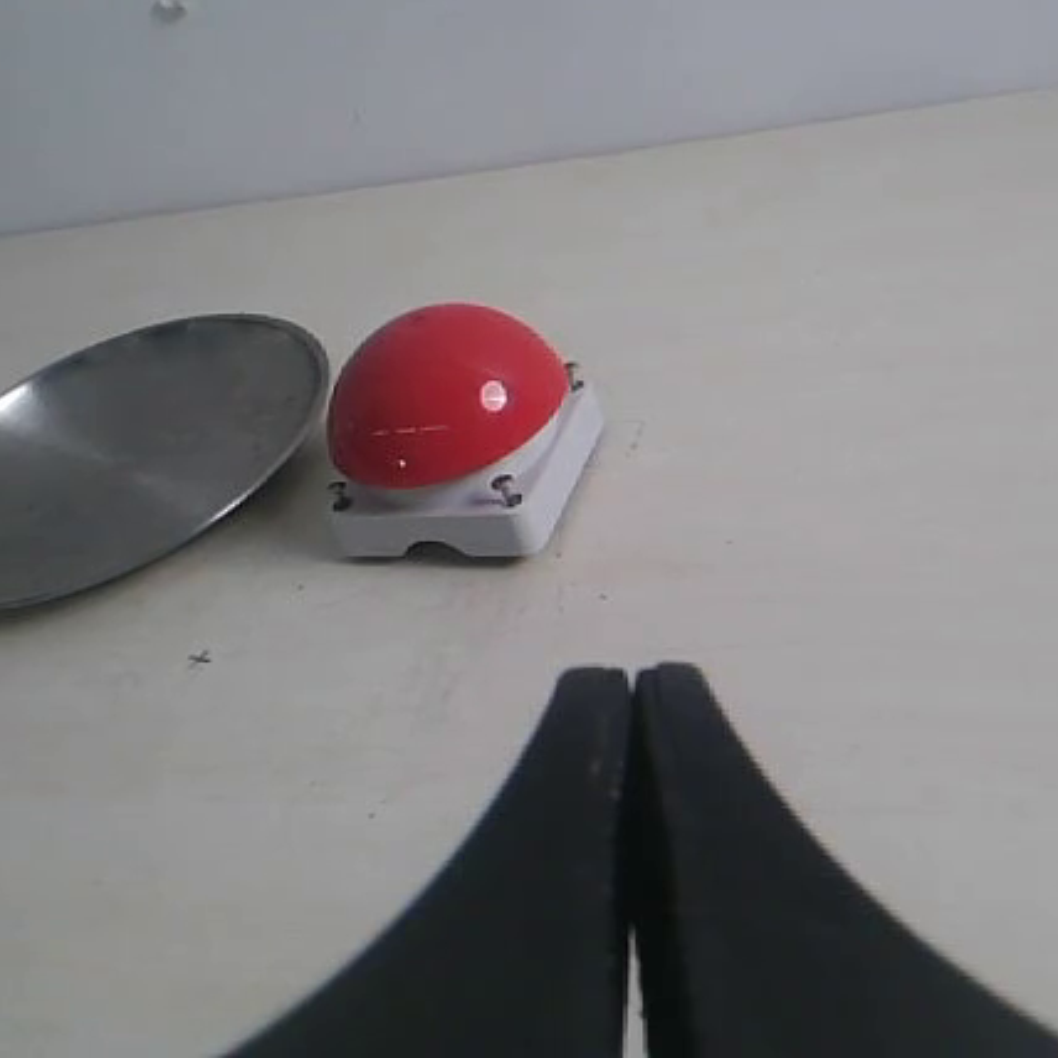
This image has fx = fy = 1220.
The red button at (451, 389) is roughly 9.0 cm across.
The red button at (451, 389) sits 43.5 cm from the camera.
